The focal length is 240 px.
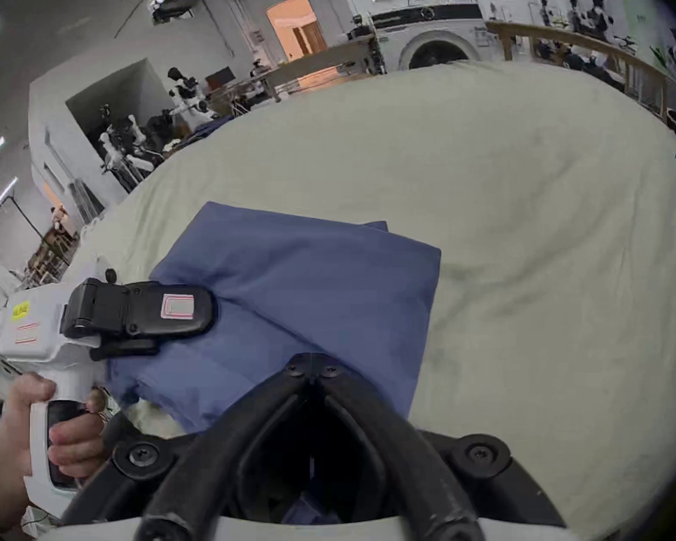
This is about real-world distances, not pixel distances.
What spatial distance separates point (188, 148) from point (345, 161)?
0.978 meters

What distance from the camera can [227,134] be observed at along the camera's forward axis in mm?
715

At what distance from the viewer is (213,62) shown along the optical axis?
363.5 centimetres

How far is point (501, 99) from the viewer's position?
306 millimetres

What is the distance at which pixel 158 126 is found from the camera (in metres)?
3.060

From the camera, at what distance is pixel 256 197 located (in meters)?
0.310

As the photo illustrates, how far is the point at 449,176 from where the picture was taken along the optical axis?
219mm

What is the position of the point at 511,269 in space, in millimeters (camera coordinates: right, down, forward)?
(119, 2, 140)

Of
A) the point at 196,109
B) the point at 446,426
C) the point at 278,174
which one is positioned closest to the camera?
the point at 446,426

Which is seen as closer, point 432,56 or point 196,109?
point 432,56

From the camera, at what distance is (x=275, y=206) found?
0.277 metres

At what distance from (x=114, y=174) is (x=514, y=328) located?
4735 millimetres

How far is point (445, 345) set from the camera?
0.416ft

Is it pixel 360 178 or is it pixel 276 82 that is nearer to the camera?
pixel 360 178

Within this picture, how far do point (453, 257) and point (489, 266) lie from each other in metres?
0.027

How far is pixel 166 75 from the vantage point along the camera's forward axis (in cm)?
286.4

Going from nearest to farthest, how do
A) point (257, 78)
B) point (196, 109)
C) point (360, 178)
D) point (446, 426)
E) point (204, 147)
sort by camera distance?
point (446, 426)
point (360, 178)
point (204, 147)
point (257, 78)
point (196, 109)

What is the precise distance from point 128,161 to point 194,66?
10.837ft

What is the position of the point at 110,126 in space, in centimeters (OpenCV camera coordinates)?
(-263.6, -164.6, 162.2)

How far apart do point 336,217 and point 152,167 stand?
10.275 ft

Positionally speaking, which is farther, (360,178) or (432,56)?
(432,56)

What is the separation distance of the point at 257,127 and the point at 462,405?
780 mm

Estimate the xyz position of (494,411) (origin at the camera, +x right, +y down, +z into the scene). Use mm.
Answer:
(81, 72, 95)
